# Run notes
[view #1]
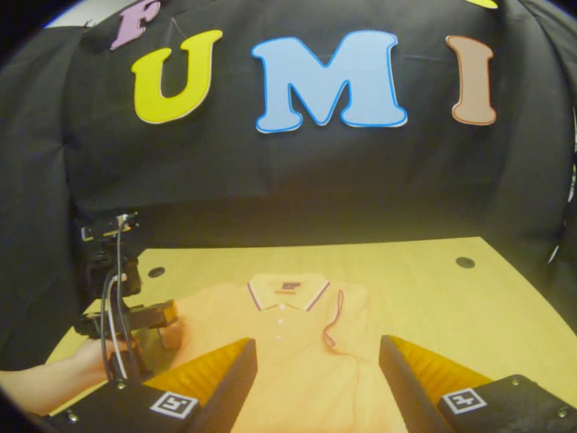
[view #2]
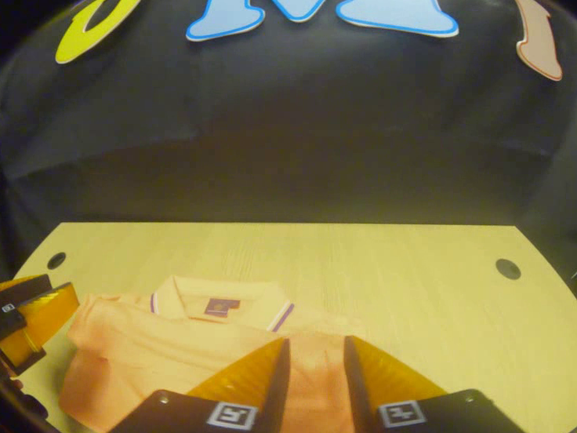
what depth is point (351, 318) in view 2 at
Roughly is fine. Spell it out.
twenty-five centimetres
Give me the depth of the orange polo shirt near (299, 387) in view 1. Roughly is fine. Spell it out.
twenty-eight centimetres
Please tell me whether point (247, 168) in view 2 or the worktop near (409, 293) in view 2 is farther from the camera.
point (247, 168) in view 2
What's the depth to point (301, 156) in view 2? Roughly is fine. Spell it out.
thirty-four centimetres
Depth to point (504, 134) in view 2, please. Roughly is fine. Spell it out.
twenty-eight centimetres
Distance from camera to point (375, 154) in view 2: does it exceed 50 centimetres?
no
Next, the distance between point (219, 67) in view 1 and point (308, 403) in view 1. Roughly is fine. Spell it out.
seventy-seven centimetres
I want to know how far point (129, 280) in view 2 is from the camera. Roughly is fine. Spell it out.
thirty centimetres
